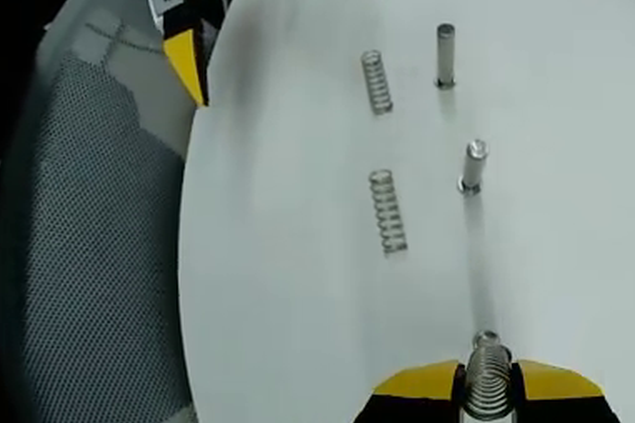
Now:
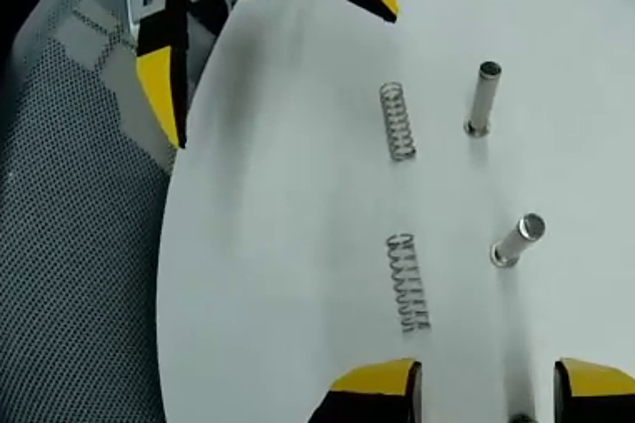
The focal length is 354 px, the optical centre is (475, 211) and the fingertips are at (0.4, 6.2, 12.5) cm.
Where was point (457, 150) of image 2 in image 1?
[429, 102]
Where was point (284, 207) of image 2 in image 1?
[286, 161]
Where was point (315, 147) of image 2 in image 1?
[310, 109]
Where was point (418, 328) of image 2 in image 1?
[397, 249]
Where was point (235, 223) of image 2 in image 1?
[247, 180]
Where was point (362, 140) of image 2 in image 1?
[348, 101]
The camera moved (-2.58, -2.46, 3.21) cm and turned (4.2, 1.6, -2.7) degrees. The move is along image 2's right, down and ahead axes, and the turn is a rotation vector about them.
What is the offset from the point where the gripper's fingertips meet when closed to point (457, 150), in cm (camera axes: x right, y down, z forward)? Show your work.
Same point in image 1: (429, 102)
Lens distortion: small
Corrected for the turn = (429, 102) rotated by (-4.2, -1.6, 2.7) degrees = (424, 127)
Disparity in x = 424 − 457 = -33 px
Pixels from centre = 424 − 475 = -51 px
Depth = (focal length × move right − pixels from centre × move ahead) / disparity = (354 × (-2.58) − (-51) × 3.21) / (-33) = (-913.32 − (-163.71)) / (-33) = -749.61 / (-33) = 22.7 cm
Right of the camera = (x − centre x) × depth / focal length = (457 − 475) × 22.7 / 354 = -1.2 cm
Down from the camera = (y − centre y) × depth / focal length = (150 − 211) × 22.7 / 354 = -3.9 cm
Offset = (right, down, depth) − fingertips = (-1.2, -3.9, 22.7) − (0.4, 6.2, 12.5) = (-1.6, -10.1, 10.2) cm
Between the fingers? no
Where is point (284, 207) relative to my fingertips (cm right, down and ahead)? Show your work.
Same point in image 1: (286, 161)
Lens distortion: too large to triangulate
Estimated depth ≈ 19.0 cm
Right of the camera ≈ -11.5 cm
Down from the camera ≈ -0.2 cm
Offset = (right, down, depth) − fingertips = (-11.5, -0.2, 19.0) − (0.4, 6.2, 12.5) = (-11.9, -6.4, 6.5) cm
Between the fingers? no
